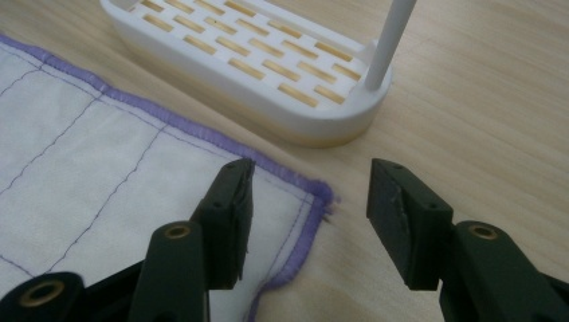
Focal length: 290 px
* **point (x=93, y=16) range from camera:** 18.5 cm
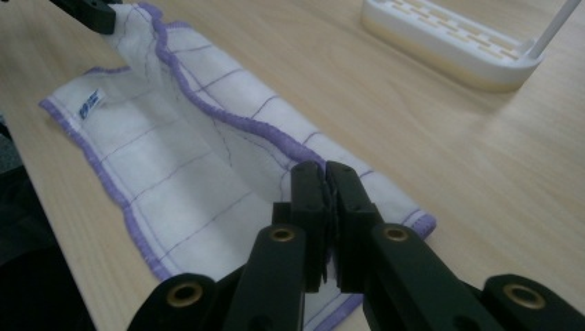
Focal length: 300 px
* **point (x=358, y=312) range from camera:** 15.3 cm
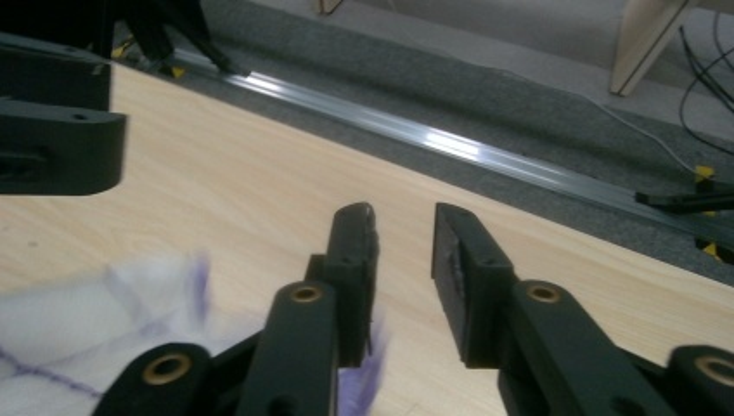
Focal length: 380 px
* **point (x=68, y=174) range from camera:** 9.8 cm
